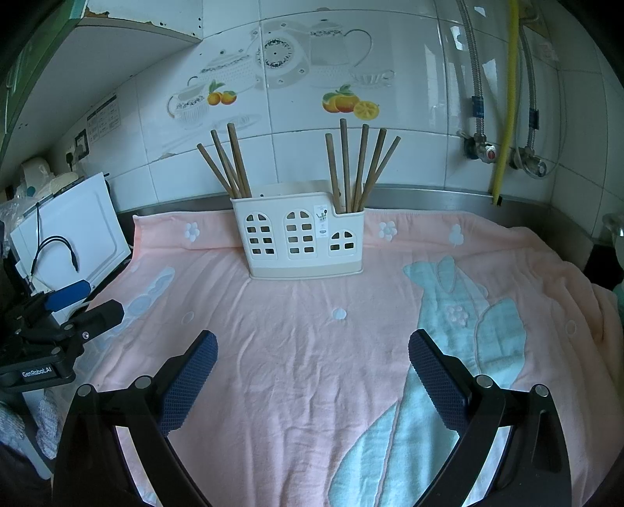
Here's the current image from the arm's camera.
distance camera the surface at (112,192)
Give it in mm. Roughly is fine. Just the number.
508

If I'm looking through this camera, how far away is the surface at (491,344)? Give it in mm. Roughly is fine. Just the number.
235

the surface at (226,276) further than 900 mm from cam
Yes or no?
No.

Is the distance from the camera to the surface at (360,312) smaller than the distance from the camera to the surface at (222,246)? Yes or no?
Yes.

